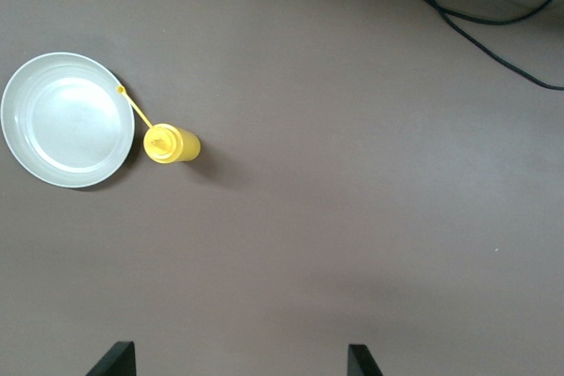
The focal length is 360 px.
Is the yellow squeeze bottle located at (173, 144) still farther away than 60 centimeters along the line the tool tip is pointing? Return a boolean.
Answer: False
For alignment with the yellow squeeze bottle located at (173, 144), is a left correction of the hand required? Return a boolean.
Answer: True
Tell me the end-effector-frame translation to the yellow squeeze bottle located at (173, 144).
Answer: Left 10.0 centimeters / up 11.8 centimeters / forward 28.8 centimeters
